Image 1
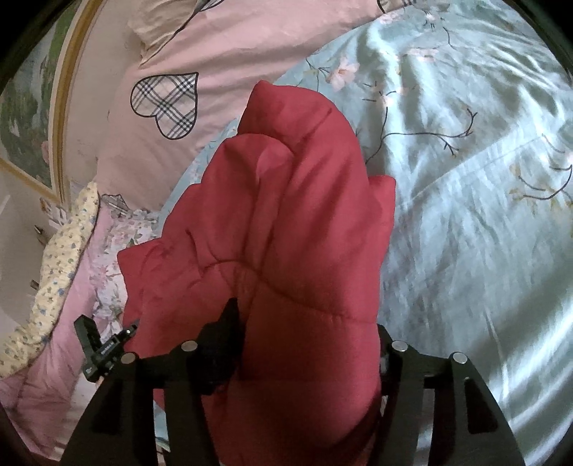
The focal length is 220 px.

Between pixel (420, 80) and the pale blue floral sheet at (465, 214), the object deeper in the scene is pixel (420, 80).
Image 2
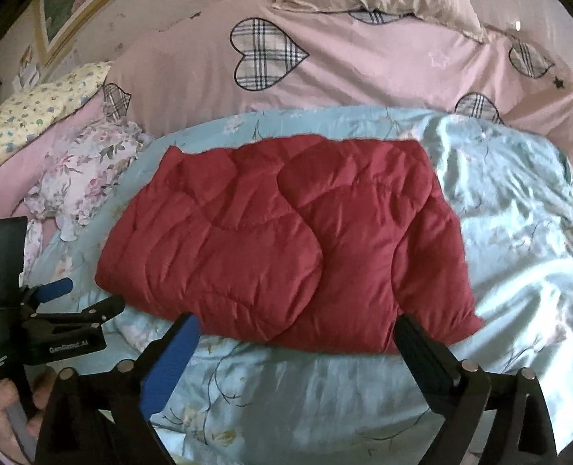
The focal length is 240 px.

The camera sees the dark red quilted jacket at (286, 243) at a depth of 9.1 in.
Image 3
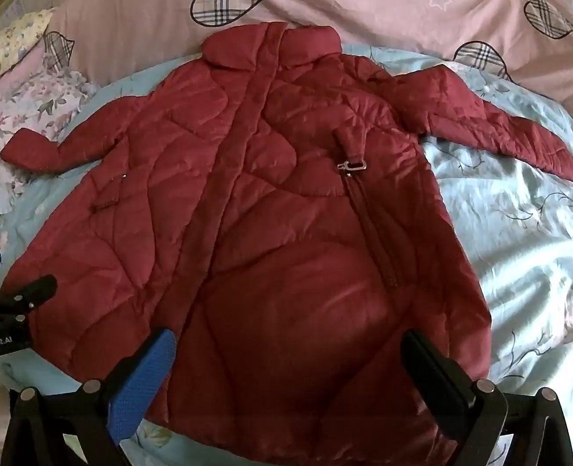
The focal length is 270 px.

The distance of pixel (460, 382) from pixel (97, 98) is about 33.5 in.
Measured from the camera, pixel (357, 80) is 13.5 in away.
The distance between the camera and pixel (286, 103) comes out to 13.0 in.
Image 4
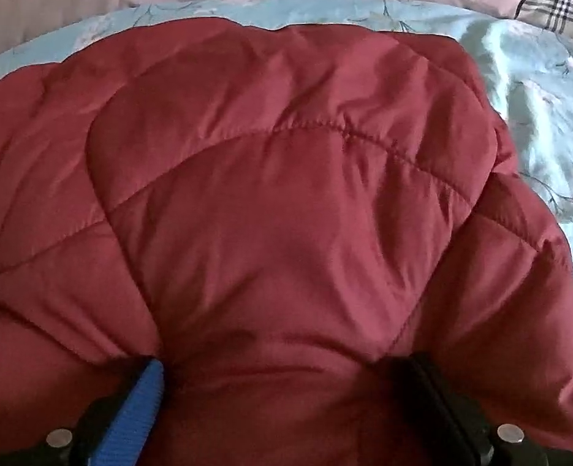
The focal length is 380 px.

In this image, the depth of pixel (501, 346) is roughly 3.8 in.
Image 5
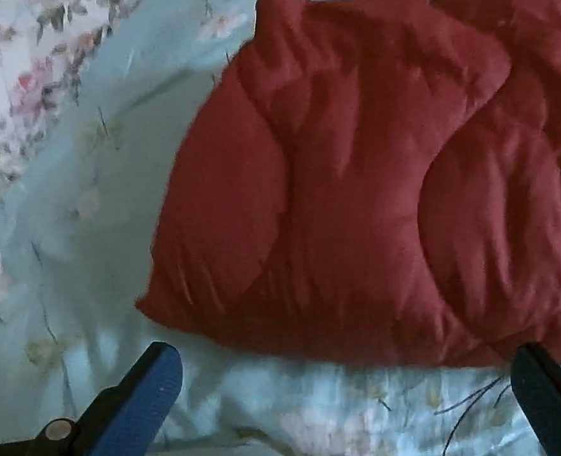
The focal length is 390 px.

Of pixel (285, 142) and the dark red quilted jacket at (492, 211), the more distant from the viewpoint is pixel (285, 142).
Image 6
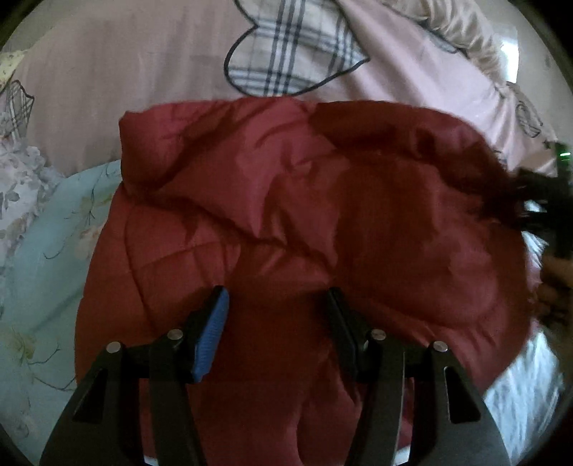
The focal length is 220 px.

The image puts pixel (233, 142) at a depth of 4.9 in.
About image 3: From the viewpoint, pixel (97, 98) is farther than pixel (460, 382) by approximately 18.5 in.
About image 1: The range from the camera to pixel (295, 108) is 4.4 in.
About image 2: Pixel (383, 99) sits 20.3 in from the camera.
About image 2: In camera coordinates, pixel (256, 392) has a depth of 8.8 in.
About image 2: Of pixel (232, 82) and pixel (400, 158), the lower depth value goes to pixel (400, 158).
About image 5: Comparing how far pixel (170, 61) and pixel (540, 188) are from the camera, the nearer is pixel (540, 188).
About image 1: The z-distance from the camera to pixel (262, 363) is 3.1 in.
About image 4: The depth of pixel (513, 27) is 14.9 in.
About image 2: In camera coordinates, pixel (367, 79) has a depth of 19.0 in.
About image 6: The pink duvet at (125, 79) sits 7.4 in from the camera.
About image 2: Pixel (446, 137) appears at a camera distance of 17.3 in.
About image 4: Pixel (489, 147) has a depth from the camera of 5.6 in.
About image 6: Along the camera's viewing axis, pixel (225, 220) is 5.1 in out.
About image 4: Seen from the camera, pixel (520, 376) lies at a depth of 3.5 in.
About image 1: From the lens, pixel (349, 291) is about 3.1 in away.
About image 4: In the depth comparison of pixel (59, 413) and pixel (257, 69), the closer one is pixel (59, 413).
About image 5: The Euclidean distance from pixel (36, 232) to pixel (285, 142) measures 11.5 in.
